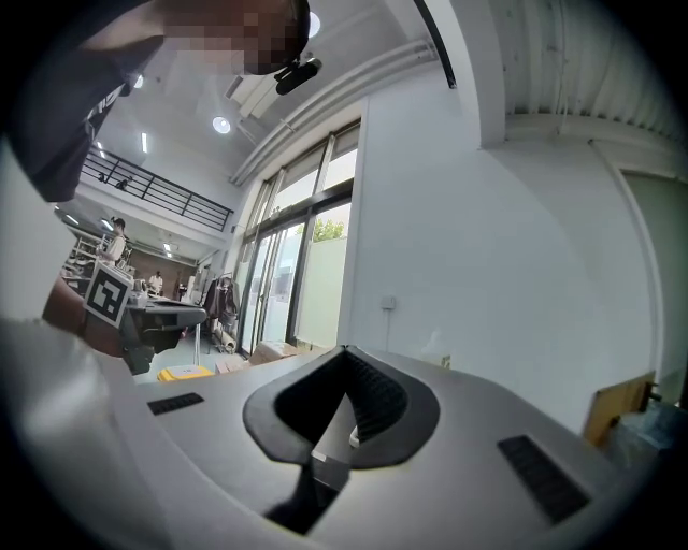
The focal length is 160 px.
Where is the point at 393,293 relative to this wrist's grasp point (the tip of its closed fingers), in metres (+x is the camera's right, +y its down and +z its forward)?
(0.324, 0.121, 0.947)

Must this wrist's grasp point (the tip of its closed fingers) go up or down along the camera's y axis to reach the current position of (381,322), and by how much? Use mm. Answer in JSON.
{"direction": "down", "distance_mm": 318}

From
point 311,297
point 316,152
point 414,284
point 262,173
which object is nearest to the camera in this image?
point 414,284

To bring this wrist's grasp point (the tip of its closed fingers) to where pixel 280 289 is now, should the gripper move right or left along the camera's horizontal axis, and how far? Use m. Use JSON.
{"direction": "left", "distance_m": 0.992}

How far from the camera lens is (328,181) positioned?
2.464 meters

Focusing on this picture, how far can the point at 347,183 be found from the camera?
1971mm

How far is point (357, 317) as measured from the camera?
115.5cm

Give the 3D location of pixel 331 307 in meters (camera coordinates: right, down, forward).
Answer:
(-0.158, 0.423, 1.678)

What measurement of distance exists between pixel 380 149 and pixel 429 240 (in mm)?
1191

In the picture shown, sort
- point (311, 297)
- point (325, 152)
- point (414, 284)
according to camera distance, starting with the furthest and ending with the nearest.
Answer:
1. point (325, 152)
2. point (311, 297)
3. point (414, 284)

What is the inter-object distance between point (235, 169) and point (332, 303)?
5649mm

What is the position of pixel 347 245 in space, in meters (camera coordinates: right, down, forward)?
(0.010, -0.189, 1.361)

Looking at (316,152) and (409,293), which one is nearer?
(409,293)

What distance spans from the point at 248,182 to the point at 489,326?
620.0 cm

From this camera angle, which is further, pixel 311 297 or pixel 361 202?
pixel 311 297

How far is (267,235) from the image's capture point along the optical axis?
3.079 m

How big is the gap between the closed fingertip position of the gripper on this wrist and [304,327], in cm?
191.7

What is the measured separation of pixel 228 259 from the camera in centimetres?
351.6

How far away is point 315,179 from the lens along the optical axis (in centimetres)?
247.4

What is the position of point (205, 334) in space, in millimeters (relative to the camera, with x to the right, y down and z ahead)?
(-3223, 1535, 2873)

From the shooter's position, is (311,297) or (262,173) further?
(262,173)

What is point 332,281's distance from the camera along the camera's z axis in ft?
5.798

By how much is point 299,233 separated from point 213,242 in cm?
351.5

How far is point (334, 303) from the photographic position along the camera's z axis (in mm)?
1669

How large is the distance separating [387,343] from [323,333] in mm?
867

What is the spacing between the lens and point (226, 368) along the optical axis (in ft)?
3.613

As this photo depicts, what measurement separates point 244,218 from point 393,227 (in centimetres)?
423.7
